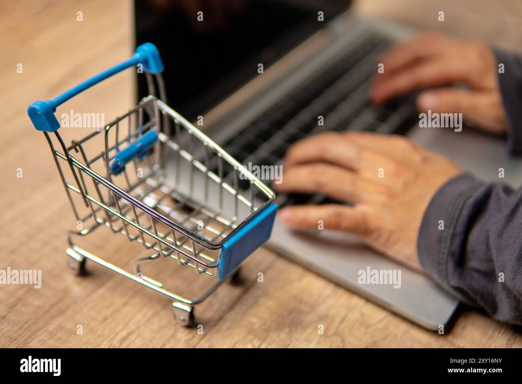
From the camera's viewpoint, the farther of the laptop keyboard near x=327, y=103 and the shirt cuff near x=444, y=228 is the laptop keyboard.
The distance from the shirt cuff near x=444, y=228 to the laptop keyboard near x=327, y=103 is 21.4 centimetres.
